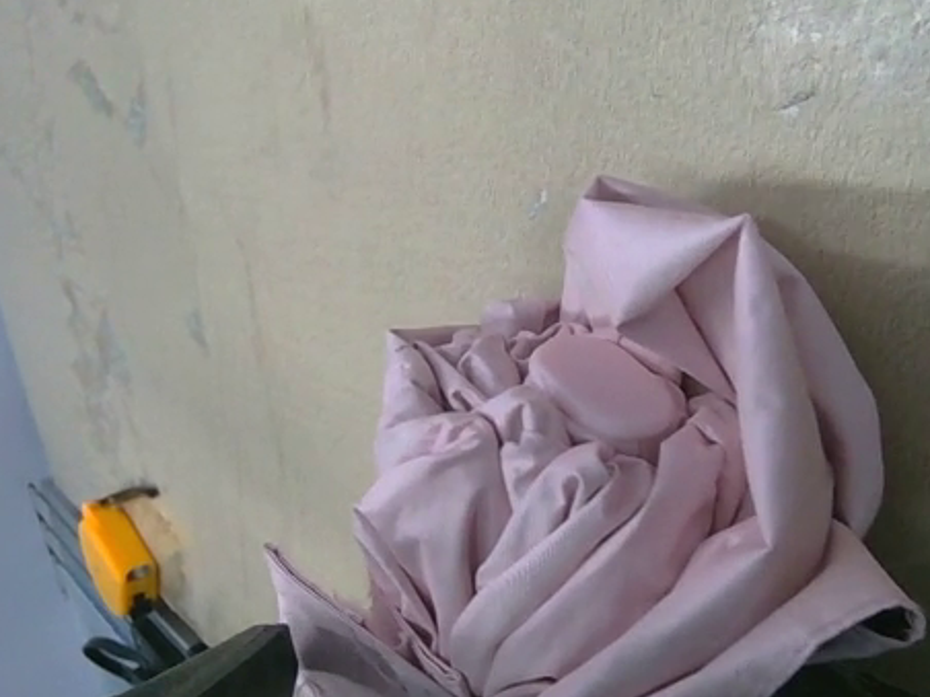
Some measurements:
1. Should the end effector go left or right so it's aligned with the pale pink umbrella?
right
